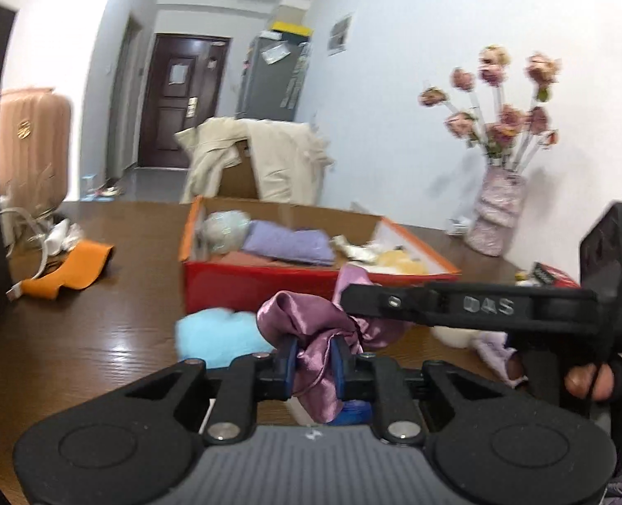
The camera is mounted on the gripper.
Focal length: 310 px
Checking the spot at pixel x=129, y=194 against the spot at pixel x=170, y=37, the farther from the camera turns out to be the spot at pixel x=170, y=37.
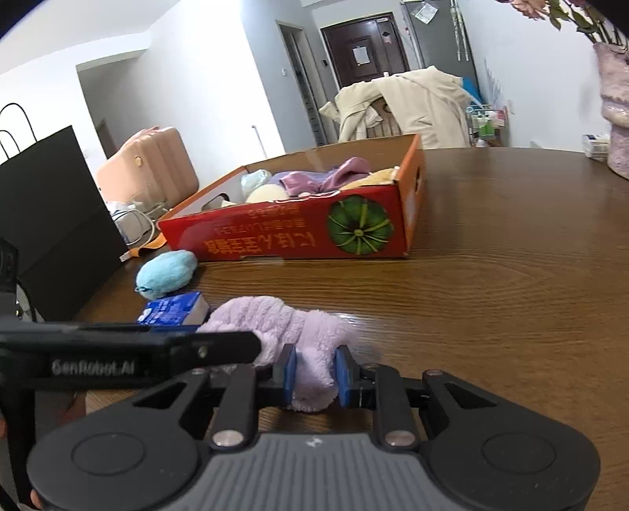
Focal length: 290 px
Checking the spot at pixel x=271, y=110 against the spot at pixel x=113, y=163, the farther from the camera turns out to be the spot at pixel x=271, y=110.
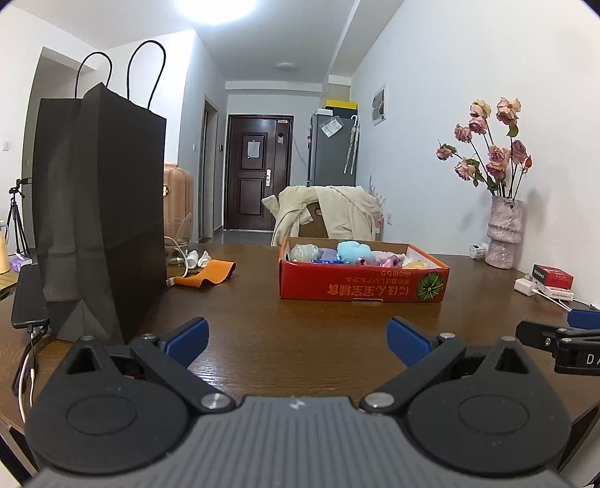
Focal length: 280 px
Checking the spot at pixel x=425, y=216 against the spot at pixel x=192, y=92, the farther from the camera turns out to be the spot at pixel x=192, y=92.
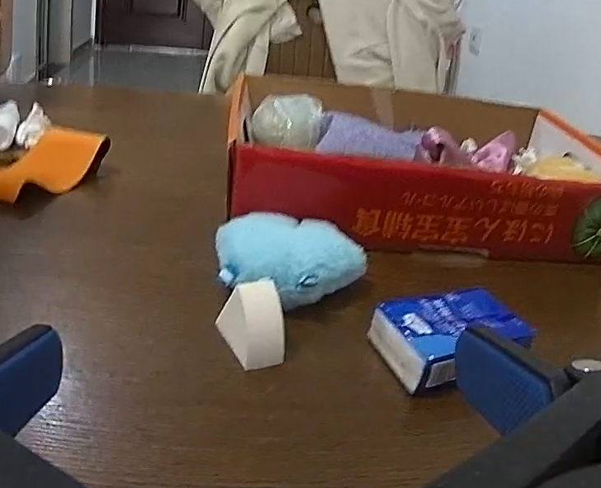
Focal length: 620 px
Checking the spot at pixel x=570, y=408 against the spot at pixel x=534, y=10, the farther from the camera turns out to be the spot at pixel x=534, y=10.
